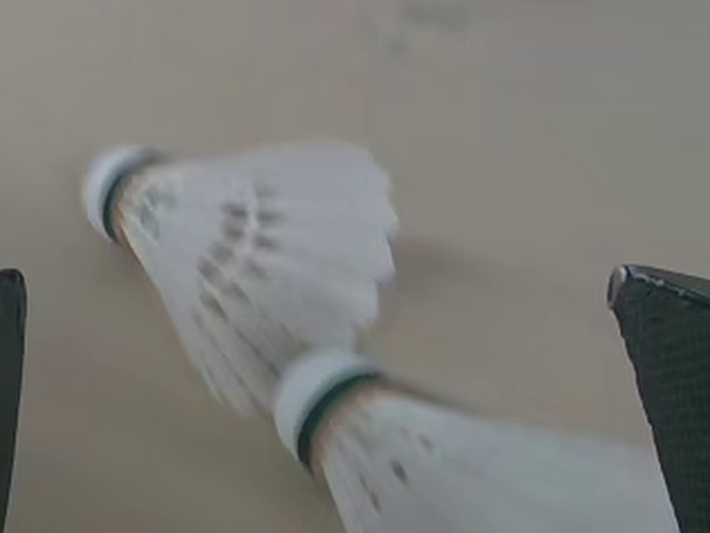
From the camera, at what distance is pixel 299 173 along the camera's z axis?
19.4cm

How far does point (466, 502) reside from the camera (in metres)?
0.147

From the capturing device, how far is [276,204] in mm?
191

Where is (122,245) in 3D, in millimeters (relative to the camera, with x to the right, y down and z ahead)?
(-60, -5, 220)

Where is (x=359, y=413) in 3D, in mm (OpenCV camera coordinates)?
(0, 26, 161)

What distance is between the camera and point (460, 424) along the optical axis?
0.525ft

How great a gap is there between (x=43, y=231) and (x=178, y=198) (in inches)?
1.89

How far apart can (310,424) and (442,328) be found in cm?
6.1

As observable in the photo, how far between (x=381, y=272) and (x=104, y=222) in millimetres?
72

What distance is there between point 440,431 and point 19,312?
85 millimetres

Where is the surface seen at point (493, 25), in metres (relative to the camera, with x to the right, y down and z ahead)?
(0.052, -0.091, 0.337)

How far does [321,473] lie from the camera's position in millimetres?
167

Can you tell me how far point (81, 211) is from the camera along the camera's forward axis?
22.8 centimetres

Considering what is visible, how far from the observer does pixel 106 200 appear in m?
0.213

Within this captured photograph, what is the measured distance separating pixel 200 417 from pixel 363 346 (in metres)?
0.043

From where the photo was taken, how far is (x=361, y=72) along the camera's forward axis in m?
0.298

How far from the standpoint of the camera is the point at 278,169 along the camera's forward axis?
7.66 inches
